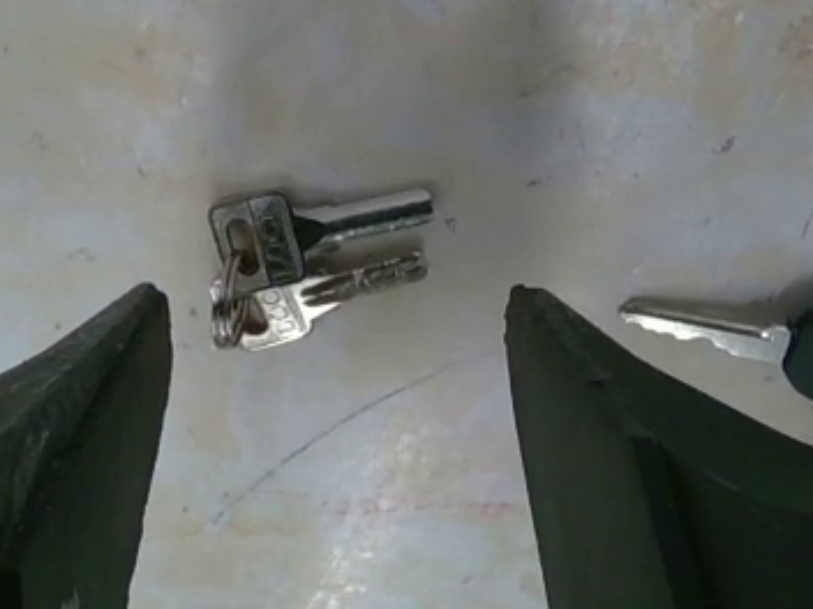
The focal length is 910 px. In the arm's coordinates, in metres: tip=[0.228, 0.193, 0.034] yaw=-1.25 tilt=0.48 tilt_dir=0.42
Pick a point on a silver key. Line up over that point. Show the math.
Silver key: pixel (282, 317)
Spot straight below the gripper: (351, 244)
Offset right in the image ≈ -0.014 m
Offset up in the image ≈ -0.017 m
Image right, in the arm's axes = (cos(yaw), sin(yaw)) = (cos(-1.25), sin(-1.25)) = (0.315, -0.949)
Image up, in the arm's axes = (-sin(yaw), cos(yaw)) = (0.949, 0.315)
Move = offset right * image right + offset up * image up = -0.014 * (0.315, -0.949) + (-0.017) * (0.949, 0.315) = (-0.021, 0.008) m
Goal = tip + move = (0.228, 0.193) + (-0.021, 0.008) = (0.207, 0.201) m
Length of the move = sqrt((-0.021)^2 + 0.008^2) = 0.022 m
Already lined up (within 0.02 m)? 0.022 >= 0.02, so no
